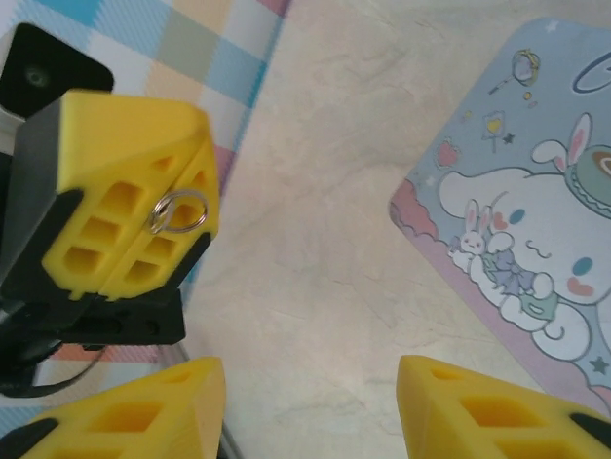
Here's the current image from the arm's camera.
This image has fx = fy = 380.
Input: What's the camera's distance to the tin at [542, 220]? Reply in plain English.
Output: Measured from the camera, the tin at [542, 220] is 0.167 meters away.
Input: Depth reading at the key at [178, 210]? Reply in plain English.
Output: The camera is separated from the key at [178, 210] by 0.117 meters.
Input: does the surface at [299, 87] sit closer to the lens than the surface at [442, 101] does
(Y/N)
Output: N
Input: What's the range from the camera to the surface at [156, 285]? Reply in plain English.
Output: The camera is separated from the surface at [156, 285] by 0.129 meters.
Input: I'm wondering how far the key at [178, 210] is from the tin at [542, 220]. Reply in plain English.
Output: A string stretched from the tin at [542, 220] to the key at [178, 210] would measure 0.151 meters.
